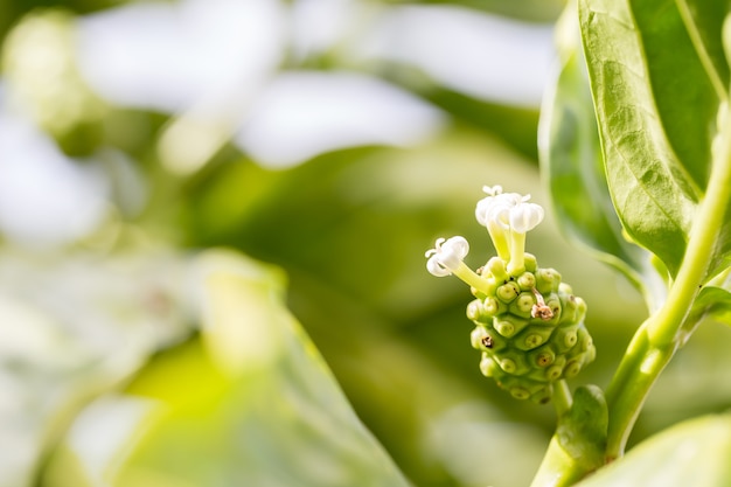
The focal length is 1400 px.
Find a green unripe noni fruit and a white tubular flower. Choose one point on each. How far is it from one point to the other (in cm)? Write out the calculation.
Green unripe noni fruit: at (530, 332), depth ≈ 29.6 cm
White tubular flower: at (508, 223), depth ≈ 30.0 cm
Offset in the image plane ≈ 2.3 cm
Depth offset = 30.0 - 29.6 = 0.4 cm
Total distance = sqrt(offset in the image plane^2 + depth offset^2) = sqrt(2.3^2 + 0.4^2) = 2.3 cm
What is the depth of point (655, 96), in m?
0.294
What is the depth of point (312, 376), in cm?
34.4
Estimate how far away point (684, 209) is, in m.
0.295
